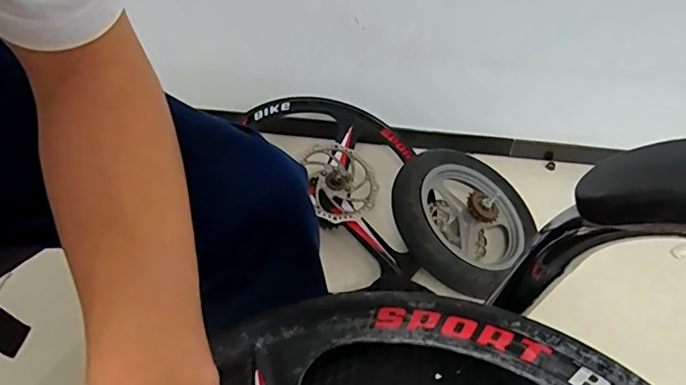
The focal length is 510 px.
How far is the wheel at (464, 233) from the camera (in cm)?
89.8
